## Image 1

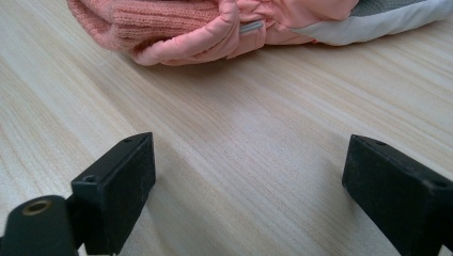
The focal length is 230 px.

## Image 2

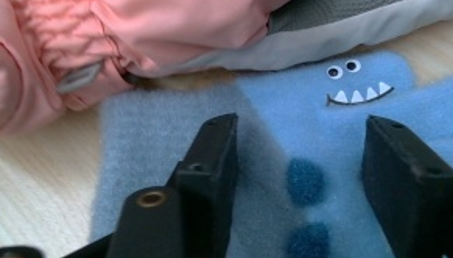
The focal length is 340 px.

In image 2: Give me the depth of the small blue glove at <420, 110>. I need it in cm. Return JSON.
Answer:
{"result_cm": 10.3}
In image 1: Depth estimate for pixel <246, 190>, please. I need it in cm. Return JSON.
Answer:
{"result_cm": 9.8}
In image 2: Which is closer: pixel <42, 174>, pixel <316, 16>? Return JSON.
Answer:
{"result": "pixel <316, 16>"}
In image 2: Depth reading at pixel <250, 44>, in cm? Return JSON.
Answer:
{"result_cm": 10.3}
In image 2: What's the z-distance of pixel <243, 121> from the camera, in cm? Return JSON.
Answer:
{"result_cm": 10.6}
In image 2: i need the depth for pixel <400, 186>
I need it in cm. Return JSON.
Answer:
{"result_cm": 6.7}
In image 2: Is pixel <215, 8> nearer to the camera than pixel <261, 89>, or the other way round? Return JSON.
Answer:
{"result": "pixel <215, 8>"}
